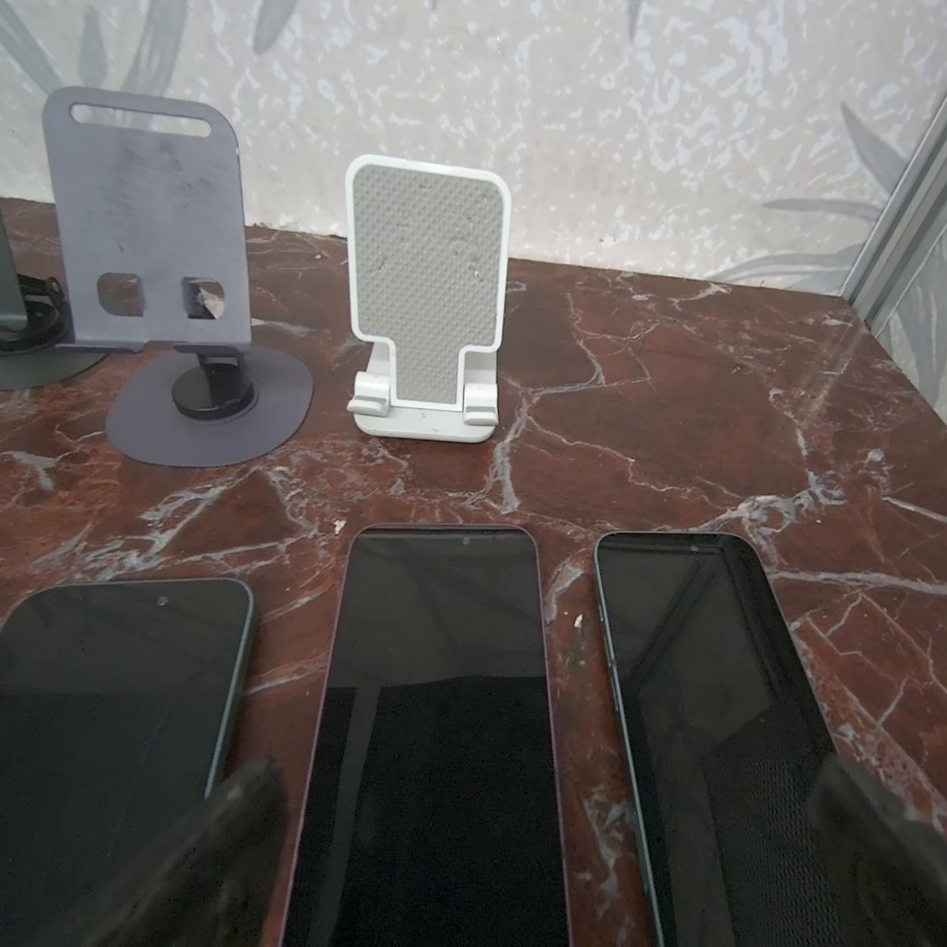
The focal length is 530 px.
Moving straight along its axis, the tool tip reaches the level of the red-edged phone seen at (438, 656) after 72 millimetres.
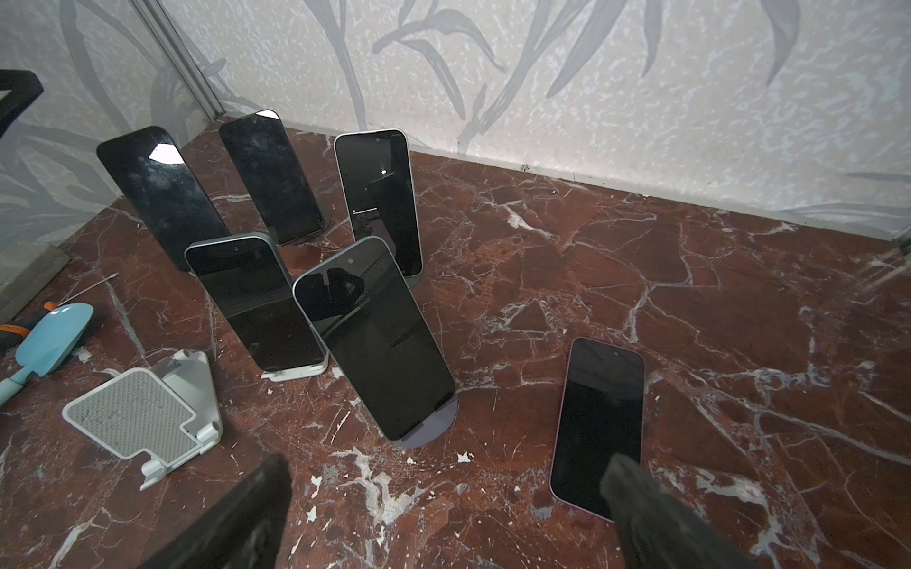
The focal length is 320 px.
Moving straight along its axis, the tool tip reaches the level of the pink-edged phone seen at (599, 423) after 149 millimetres.
